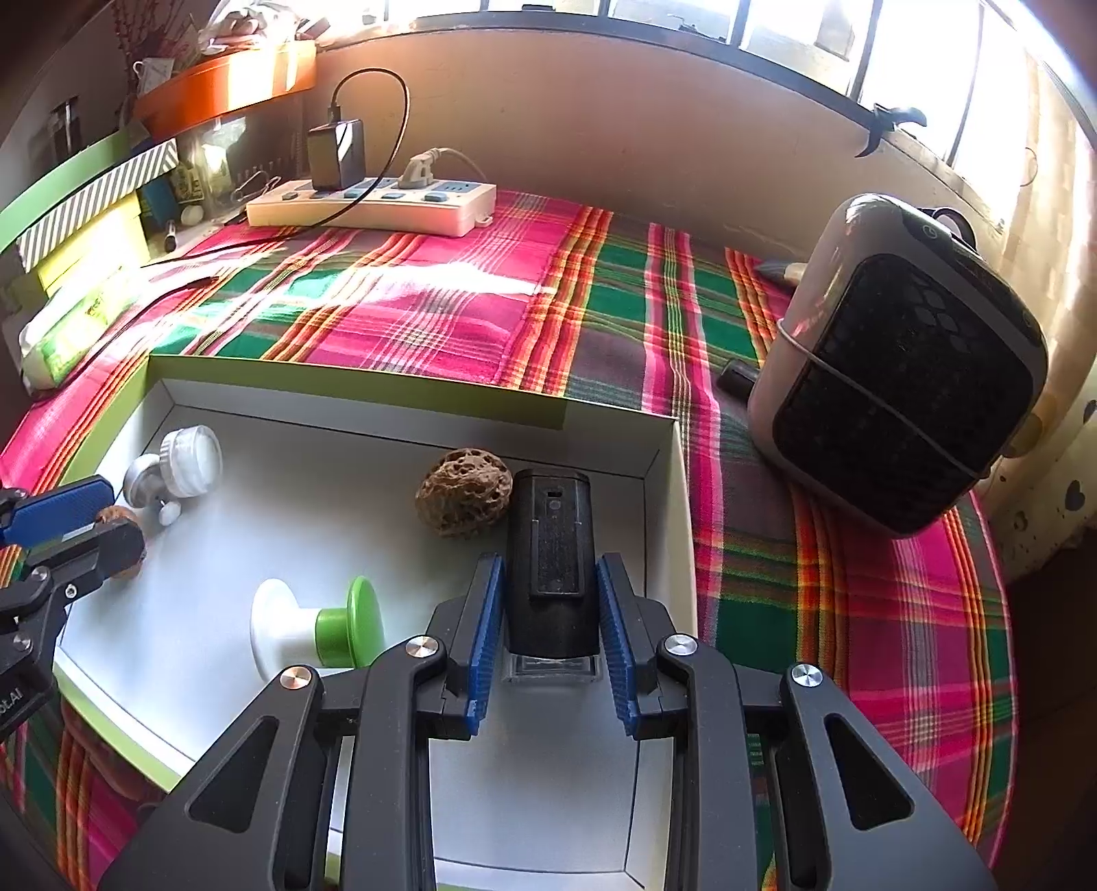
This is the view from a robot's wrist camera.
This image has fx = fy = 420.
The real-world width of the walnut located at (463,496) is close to 1.2 inches.
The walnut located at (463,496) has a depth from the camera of 4.7 inches.
